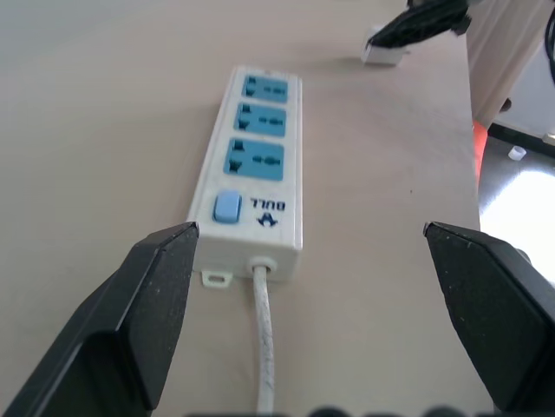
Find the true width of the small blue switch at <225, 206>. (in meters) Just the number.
0.012
